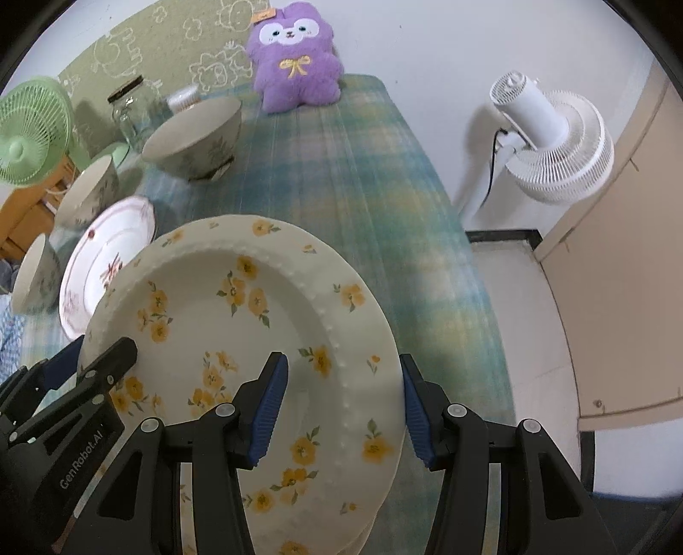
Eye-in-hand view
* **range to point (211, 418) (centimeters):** 6.9
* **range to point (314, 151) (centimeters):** 27.2
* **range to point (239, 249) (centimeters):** 13.2
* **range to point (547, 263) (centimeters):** 94.8
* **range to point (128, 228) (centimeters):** 23.1
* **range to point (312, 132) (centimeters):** 28.9
